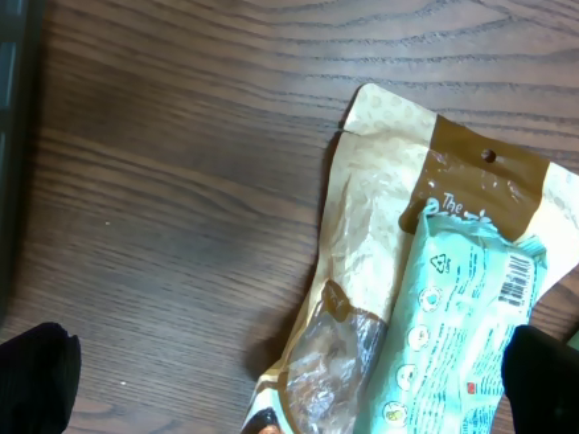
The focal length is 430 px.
Distance from the fingertips to the barcode near (517, 281): 17 centimeters.
Measured against the claw, the snack bag near (417, 164) lies right.
The gap between the jaw tips and the teal tissue packet near (473, 279) is about 15 centimeters.
